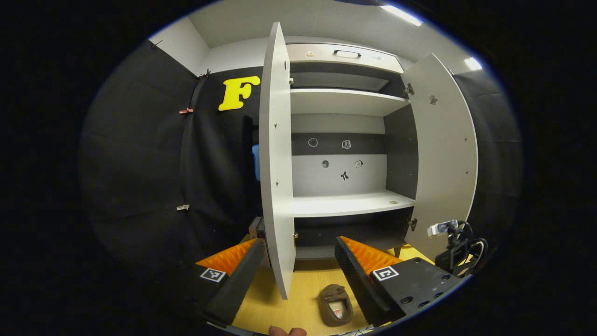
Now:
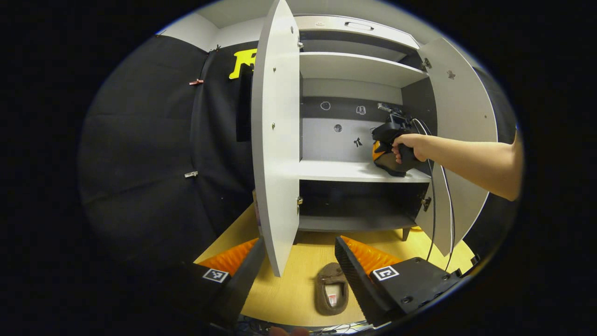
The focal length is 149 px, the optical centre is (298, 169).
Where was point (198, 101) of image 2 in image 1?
[188, 133]
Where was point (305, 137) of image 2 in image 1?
[295, 175]
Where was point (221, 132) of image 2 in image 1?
[211, 166]
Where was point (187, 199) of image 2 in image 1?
[180, 231]
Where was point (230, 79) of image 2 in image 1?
[219, 111]
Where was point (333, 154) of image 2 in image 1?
[322, 188]
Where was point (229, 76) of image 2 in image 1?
[219, 108]
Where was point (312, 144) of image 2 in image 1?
[302, 181]
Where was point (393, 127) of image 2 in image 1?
moved
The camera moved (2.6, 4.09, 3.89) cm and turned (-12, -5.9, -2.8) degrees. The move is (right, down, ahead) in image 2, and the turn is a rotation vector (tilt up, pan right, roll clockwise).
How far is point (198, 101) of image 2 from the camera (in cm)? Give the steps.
Same point in image 1: (188, 133)
Lens distortion: too large to triangulate
Depth by eye ≈ 74.2 cm
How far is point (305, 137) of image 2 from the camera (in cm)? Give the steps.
Same point in image 1: (295, 175)
Lens distortion: small
With the camera's turn undone = (295, 175) rotated by (12, 5.9, 2.8) degrees = (311, 144)
Shift in y = 144 − 137 = 7 px, too small to triangulate
Depth by eye ≈ 67.1 cm
